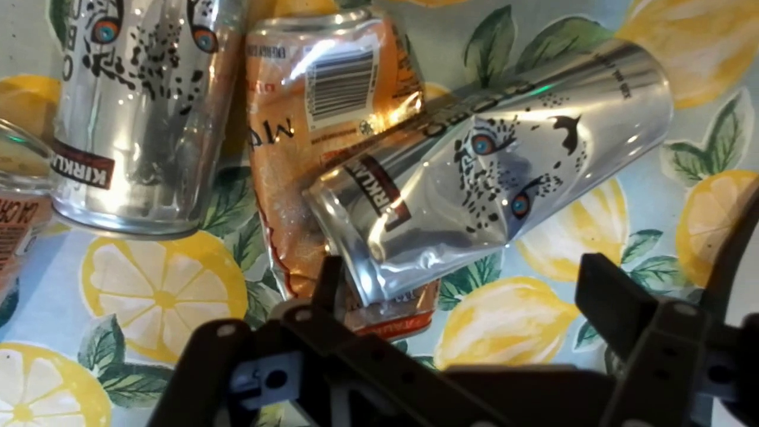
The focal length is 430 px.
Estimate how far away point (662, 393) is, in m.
0.078
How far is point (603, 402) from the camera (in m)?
0.086
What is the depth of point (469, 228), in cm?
16.2
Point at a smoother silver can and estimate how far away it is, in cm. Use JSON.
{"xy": [462, 179], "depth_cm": 16.0}
